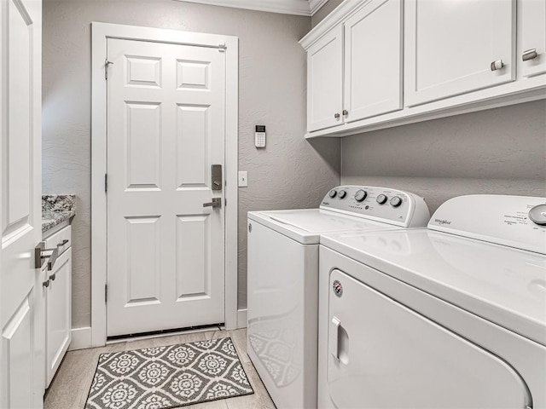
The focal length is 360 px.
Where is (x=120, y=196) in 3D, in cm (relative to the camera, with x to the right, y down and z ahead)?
(-100, -5, 236)

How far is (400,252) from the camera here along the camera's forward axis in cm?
106

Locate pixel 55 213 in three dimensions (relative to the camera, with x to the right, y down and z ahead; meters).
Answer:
(-1.26, 0.05, 2.08)

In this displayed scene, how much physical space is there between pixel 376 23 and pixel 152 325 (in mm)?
2260

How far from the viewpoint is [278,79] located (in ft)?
8.66

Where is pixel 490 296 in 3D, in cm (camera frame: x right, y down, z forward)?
(41, 17, 68)

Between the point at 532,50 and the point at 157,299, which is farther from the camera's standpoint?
the point at 157,299

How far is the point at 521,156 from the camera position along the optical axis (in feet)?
4.40

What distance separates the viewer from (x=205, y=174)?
2510 mm

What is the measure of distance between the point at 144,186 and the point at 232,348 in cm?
121

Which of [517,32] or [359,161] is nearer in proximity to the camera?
[517,32]

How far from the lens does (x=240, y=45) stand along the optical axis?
255 cm

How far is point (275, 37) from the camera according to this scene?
2621 millimetres

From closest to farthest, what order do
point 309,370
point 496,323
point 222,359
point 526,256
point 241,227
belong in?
point 496,323, point 526,256, point 309,370, point 222,359, point 241,227

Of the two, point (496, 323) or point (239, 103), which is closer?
point (496, 323)

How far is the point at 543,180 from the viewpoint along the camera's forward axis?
127 centimetres

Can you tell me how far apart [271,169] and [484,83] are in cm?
164

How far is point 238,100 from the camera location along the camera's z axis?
255 centimetres

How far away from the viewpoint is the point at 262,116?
2617 millimetres

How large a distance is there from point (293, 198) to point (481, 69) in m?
1.66

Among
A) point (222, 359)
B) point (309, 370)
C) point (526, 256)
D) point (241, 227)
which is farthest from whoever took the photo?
point (241, 227)

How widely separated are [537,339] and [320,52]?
2123 millimetres

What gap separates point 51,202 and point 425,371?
2217mm
